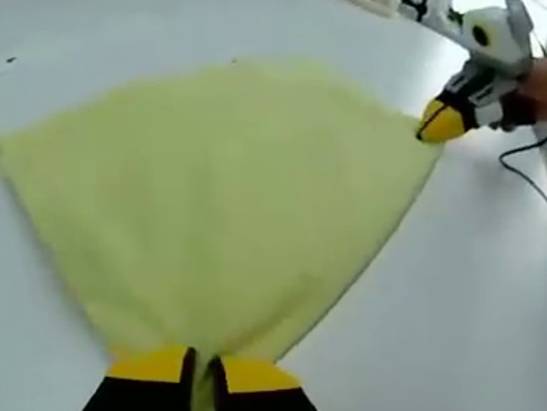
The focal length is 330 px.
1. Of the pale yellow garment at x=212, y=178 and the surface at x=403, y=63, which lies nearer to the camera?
the pale yellow garment at x=212, y=178
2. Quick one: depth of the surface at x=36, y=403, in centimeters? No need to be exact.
8 centimeters
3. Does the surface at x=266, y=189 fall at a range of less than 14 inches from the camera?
yep
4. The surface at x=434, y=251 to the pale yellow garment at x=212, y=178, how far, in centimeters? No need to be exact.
16 centimeters
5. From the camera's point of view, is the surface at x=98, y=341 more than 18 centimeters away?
nope
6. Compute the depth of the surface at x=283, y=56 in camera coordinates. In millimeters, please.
378 millimeters
